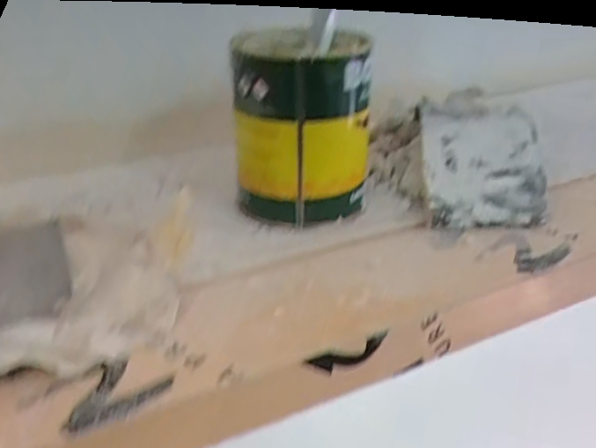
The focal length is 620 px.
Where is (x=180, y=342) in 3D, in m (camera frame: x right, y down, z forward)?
(-0.067, 0.067, 0.350)

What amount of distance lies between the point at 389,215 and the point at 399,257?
0.188 ft

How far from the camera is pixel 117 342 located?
0.34 meters

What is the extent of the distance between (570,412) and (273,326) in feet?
3.79

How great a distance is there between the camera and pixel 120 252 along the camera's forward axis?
391 millimetres

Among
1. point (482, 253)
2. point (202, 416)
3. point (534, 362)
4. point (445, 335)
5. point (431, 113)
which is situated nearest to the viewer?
point (202, 416)

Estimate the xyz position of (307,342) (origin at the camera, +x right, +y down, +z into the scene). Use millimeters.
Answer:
(5, 67, 348)

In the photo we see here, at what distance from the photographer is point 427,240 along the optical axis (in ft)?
1.47

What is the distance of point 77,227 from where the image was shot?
43.2 centimetres

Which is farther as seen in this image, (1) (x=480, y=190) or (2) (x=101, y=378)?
(1) (x=480, y=190)

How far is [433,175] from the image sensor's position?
0.49 m

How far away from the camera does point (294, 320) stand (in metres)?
0.36

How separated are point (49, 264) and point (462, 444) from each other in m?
1.23

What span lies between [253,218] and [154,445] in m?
0.21

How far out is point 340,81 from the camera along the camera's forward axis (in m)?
0.41

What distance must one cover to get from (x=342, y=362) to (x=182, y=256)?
12.7cm

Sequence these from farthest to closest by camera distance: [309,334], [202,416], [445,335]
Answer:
1. [445,335]
2. [309,334]
3. [202,416]

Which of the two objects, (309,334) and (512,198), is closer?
(309,334)

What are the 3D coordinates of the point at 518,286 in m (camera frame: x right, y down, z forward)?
(0.150, 0.042, 0.416)

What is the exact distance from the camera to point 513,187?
48.3 centimetres

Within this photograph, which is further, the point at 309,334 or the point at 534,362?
the point at 534,362

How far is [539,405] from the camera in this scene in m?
1.28

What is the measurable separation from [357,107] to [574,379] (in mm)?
1014
